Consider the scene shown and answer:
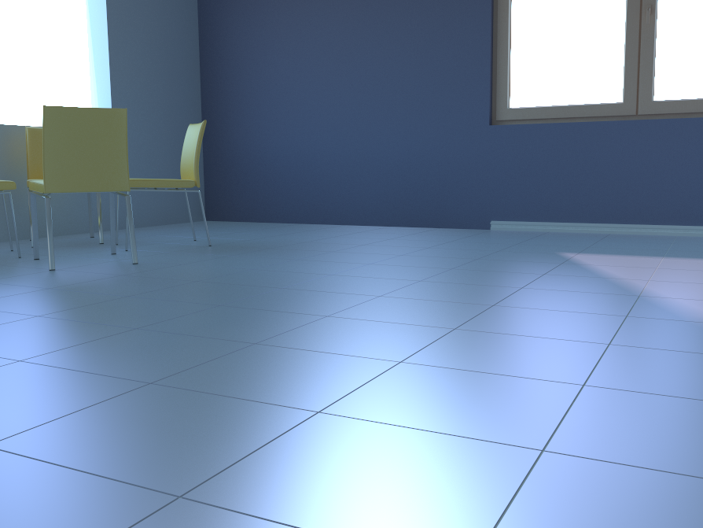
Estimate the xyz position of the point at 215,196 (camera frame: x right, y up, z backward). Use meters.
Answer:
(-1.15, 0.57, -5.89)

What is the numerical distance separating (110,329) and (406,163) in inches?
136

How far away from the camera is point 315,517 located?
0.85 meters

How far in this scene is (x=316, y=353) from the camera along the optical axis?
161 cm

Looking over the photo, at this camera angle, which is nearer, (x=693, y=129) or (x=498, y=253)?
(x=498, y=253)

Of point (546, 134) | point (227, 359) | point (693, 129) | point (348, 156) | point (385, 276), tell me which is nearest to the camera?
point (227, 359)

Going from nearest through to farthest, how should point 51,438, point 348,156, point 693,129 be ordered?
point 51,438 → point 693,129 → point 348,156

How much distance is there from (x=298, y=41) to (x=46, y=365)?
4263mm

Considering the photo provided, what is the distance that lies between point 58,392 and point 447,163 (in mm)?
3876

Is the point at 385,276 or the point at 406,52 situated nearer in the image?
the point at 385,276

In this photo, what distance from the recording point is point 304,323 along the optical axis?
1933mm

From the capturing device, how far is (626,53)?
4.30 m

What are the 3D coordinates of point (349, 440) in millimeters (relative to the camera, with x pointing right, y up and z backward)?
(-3, -275, -1092)

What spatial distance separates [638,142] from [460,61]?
1.30 metres

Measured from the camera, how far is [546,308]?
2085 millimetres

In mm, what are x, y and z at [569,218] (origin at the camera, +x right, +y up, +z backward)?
(1434, 300, -4551)

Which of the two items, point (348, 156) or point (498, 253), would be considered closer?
point (498, 253)

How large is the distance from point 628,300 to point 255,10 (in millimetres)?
4238

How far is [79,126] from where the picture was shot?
302cm

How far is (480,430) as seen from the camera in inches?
44.2

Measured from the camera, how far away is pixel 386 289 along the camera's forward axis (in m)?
2.45

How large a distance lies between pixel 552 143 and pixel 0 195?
3.48 m

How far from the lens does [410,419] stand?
3.87 ft
